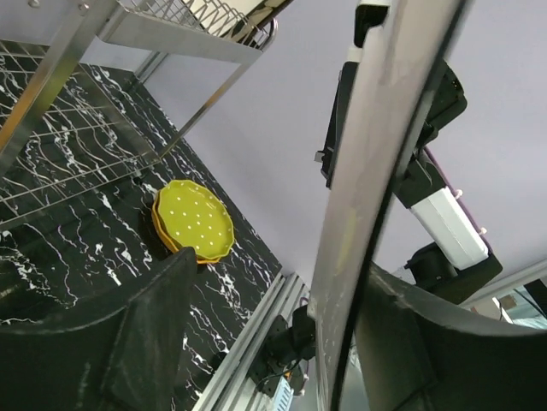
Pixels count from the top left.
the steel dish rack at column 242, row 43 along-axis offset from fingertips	0.390 m
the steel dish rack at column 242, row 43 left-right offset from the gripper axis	left: 0.046 m
